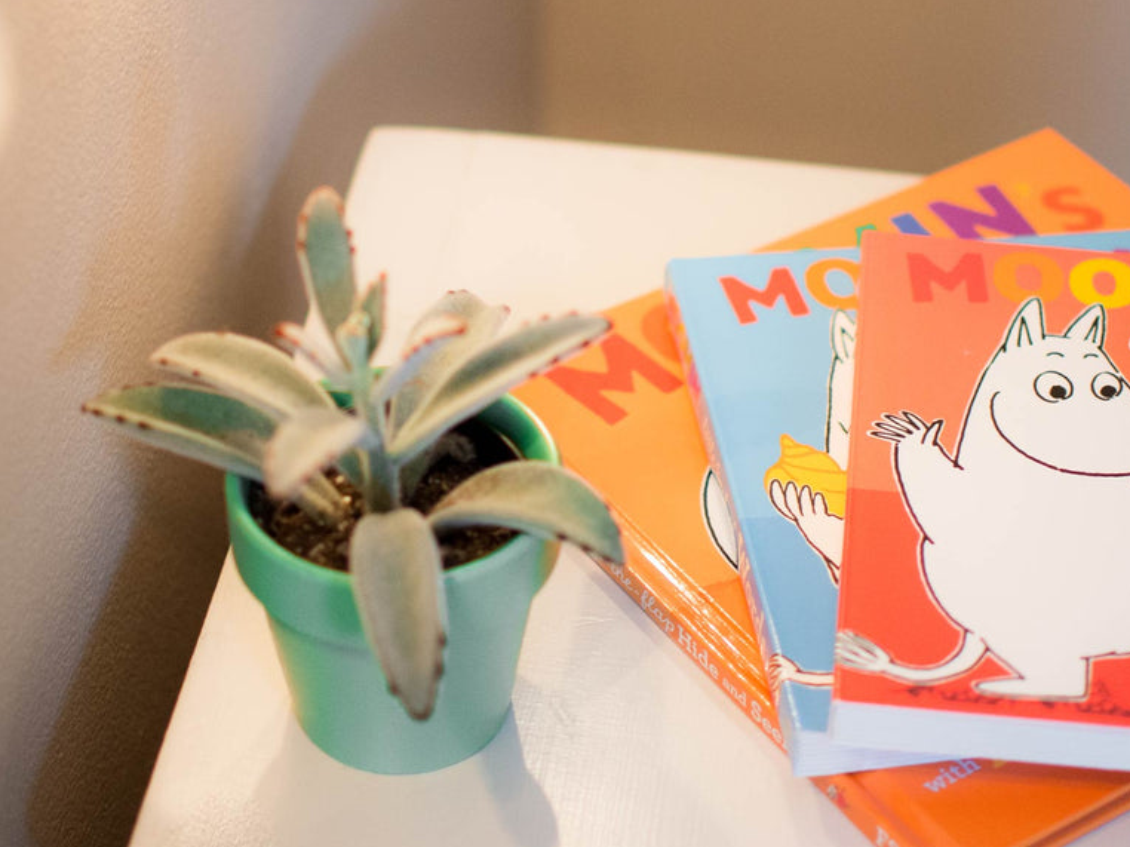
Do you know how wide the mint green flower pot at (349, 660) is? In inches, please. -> 3.1 inches.
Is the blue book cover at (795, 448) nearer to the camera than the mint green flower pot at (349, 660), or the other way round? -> The mint green flower pot.
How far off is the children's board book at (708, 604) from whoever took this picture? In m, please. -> 0.512 metres.
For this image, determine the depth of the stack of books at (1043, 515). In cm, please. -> 50.2 centimetres.
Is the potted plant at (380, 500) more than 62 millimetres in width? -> Yes.
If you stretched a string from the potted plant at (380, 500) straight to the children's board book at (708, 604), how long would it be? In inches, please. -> 4.0 inches.
